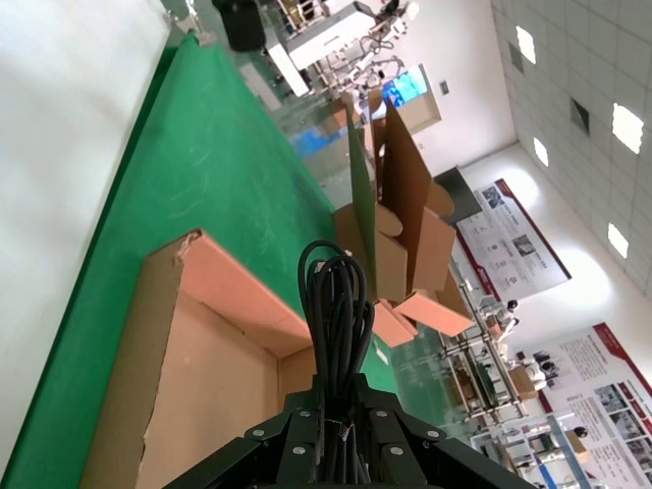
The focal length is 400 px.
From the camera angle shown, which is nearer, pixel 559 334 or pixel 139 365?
pixel 139 365

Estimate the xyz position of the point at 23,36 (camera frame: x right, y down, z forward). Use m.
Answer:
(-0.204, -0.141, 0.266)

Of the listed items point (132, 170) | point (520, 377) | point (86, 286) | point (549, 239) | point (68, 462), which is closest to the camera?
point (68, 462)

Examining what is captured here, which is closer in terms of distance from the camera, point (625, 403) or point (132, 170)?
point (132, 170)

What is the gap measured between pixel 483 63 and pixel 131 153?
579.7 cm

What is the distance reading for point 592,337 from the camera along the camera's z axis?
14.670 ft

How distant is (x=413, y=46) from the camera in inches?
196.54

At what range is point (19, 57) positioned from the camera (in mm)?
257

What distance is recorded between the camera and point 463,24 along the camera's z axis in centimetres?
492.9

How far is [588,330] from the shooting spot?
14.829 feet

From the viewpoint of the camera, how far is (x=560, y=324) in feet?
15.304

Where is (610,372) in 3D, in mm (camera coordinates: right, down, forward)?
(3048, 1363, 4248)

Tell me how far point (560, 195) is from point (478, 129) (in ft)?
4.632

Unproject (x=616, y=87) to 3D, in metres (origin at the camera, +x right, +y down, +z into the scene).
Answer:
(2.672, -1.467, 3.644)

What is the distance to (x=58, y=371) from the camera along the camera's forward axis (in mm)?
207

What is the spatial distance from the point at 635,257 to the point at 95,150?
5.574 metres

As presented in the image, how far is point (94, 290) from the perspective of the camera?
0.244 m

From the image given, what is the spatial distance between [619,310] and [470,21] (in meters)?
3.867

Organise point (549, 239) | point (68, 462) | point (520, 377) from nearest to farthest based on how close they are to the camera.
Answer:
point (68, 462) → point (520, 377) → point (549, 239)

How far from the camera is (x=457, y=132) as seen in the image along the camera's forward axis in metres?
5.563

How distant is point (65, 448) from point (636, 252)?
5.555 m

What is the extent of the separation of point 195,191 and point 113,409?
0.741ft
